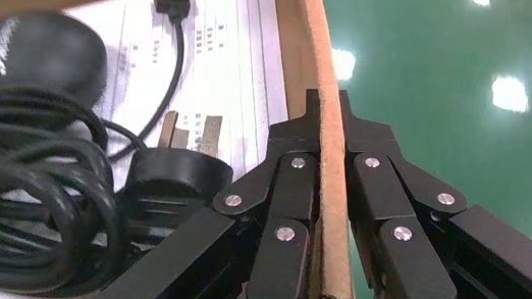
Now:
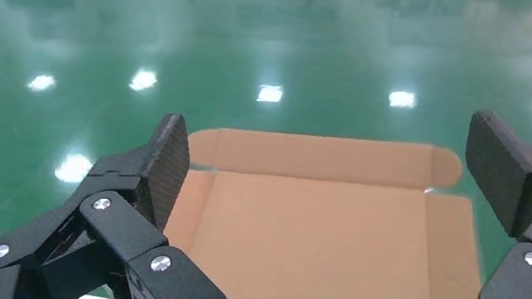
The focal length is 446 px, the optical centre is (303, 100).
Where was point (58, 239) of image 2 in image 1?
on the gripper
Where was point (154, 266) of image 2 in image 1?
on the gripper
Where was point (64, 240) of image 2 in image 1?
on the gripper
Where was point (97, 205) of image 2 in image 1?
on the gripper
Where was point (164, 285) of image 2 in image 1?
on the gripper
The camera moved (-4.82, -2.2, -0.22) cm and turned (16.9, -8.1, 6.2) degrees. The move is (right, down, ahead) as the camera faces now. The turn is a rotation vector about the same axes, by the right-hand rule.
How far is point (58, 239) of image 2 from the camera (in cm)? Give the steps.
Match in image 1: it moves with the camera, so can't triangulate
Depth by eye ≈ 9.5 cm
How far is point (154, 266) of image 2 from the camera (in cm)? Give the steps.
Match in image 1: it moves with the camera, so can't triangulate
Depth by eye ≈ 8.1 cm
